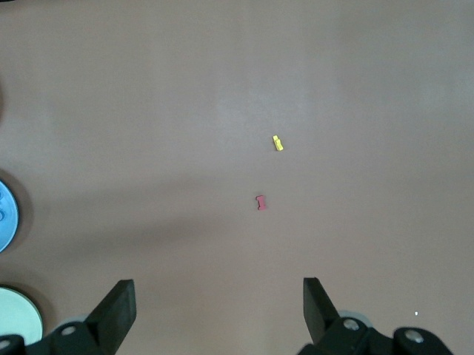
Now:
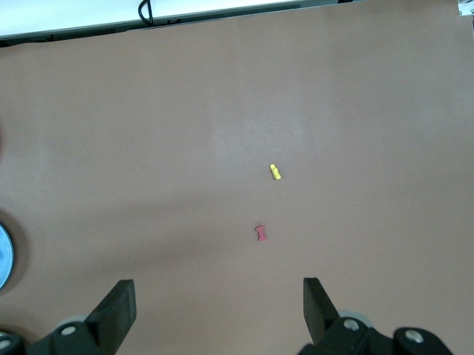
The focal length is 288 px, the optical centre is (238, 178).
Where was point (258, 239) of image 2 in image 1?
[258, 209]
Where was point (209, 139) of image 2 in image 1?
[214, 108]
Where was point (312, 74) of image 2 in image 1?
[319, 46]
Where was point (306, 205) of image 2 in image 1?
[307, 177]
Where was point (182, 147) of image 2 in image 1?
[187, 115]
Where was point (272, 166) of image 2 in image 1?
[275, 137]
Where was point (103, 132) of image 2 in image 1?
[107, 96]
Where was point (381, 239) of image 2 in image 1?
[376, 212]
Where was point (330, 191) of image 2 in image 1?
[330, 164]
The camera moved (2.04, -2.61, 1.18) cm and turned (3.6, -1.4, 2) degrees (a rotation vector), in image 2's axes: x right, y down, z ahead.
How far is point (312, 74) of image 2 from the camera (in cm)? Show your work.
In image 1: (319, 46)
Lens distortion: small
Corrected for the turn = (319, 46) rotated by (-3.6, 1.4, -2) degrees = (320, 64)
Disparity in y = 64 - 74 = -10 px
Pixels from centre = 64 - 178 = -114 px
Depth = (focal length * move down - pixels from centre * move ahead) / disparity = (288 * (-2.61) - (-114) * 1.18) / (-10) = (-751.68 - (-134.52)) / (-10) = -617.16 / (-10) = 61.7 cm
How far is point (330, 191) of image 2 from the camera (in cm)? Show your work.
In image 1: (330, 164)
Lens distortion: small
Corrected for the turn = (330, 164) rotated by (-3.6, 1.4, -2) degrees = (337, 179)
Disparity in y = 179 - 191 = -12 px
Pixels from centre = 179 - 178 = 1 px
Depth = (focal length * move down - pixels from centre * move ahead) / disparity = (288 * (-2.61) - 1 * 1.18) / (-12) = (-751.68 - 1.18) / (-12) = -752.86 / (-12) = 62.7 cm
